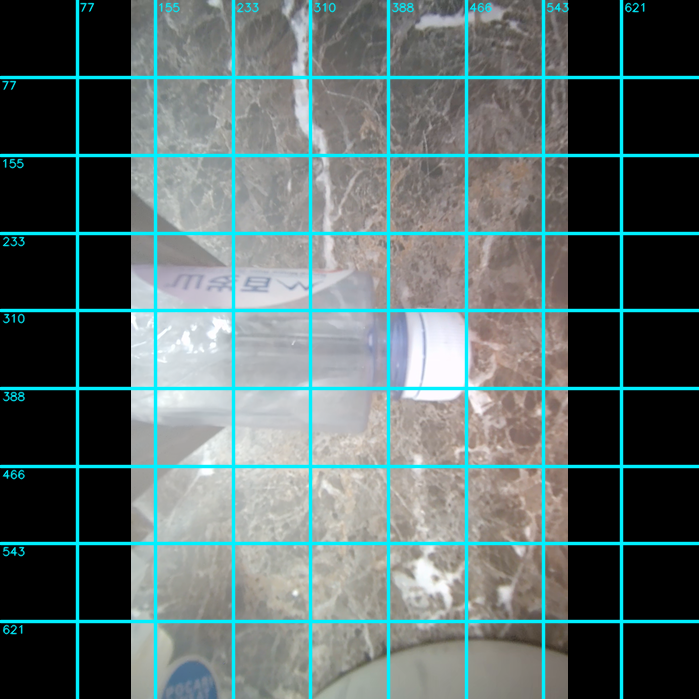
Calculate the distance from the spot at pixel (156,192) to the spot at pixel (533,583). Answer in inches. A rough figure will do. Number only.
10
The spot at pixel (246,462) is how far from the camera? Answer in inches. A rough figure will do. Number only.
5
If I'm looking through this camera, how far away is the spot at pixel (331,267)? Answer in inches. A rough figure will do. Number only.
5
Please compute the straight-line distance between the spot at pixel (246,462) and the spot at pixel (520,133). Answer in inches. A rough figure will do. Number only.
8
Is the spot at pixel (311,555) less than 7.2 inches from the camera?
Yes
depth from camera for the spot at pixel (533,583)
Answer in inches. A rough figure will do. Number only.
5
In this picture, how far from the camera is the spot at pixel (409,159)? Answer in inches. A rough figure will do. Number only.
5
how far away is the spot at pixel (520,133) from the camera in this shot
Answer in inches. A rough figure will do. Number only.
5
